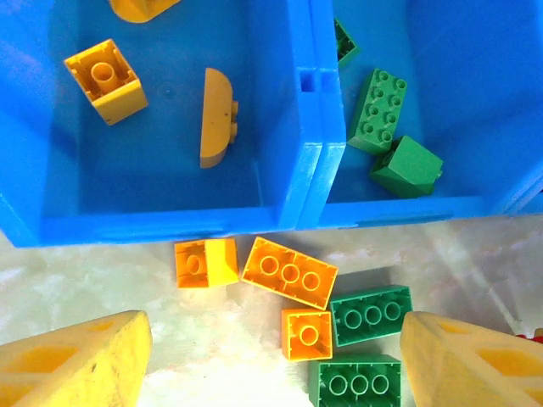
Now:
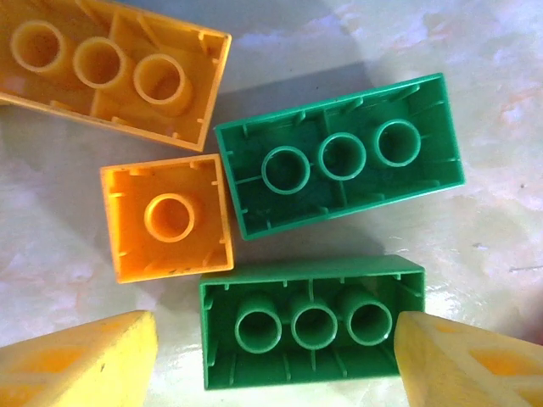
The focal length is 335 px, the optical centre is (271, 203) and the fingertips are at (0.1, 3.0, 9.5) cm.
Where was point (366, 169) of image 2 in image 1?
[381, 320]
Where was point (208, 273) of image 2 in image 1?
[322, 359]
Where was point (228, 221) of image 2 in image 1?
[331, 338]
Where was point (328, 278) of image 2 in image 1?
[362, 364]
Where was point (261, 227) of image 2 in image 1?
[343, 342]
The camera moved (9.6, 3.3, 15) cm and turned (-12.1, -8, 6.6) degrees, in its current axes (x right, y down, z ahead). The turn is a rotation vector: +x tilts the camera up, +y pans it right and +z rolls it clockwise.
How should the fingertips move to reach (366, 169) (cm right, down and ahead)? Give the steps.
Match in image 1: (381, 320)
Lens distortion: small
Corrected for the turn = (381, 320) rotated by (12.1, 8, -6.6) degrees = (438, 234)
Disparity in x = 438 - 366 = 72 px
Pixels from centre = 438 - 271 = 167 px
Depth = (focal length * move right - pixels from centre * move ahead) / disparity = (335 * 9.6 - 167 * 15) / 72 = (3216 - 2505) / 72 = 711 / 72 = 9.9 cm
Right of the camera = (x - centre x) * depth / focal length = (366 - 271) * 9.9 / 335 = 2.8 cm
Down from the camera = (y - centre y) * depth / focal length = (169 - 203) * 9.9 / 335 = -1.0 cm
From the fingertips = (right, down, depth) - fingertips = (2.8, -1.0, 9.9) - (0.1, 3.0, 9.5) = (2.7, -4.0, 0.4) cm
Is that point where the fingertips would close? no
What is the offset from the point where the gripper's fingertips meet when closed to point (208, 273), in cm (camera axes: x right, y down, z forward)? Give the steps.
Match in image 1: (322, 359)
Lens distortion: small
Corrected for the turn = (322, 359) rotated by (12.1, 8, -6.6) degrees = (379, 274)
Disparity in x = 379 - 208 = 171 px
Pixels from centre = 379 - 271 = 108 px
Depth = (focal length * move right - pixels from centre * move ahead) / disparity = (335 * 9.6 - 108 * 15) / 171 = (3216 - 1620) / 171 = 1596 / 171 = 9.3 cm
Right of the camera = (x - centre x) * depth / focal length = (208 - 271) * 9.3 / 335 = -1.7 cm
Down from the camera = (y - centre y) * depth / focal length = (273 - 203) * 9.3 / 335 = 1.9 cm
From the fingertips = (right, down, depth) - fingertips = (-1.7, 1.9, 9.3) - (0.1, 3.0, 9.5) = (-1.8, -1.1, -0.2) cm
Is that point where the fingertips would close? yes
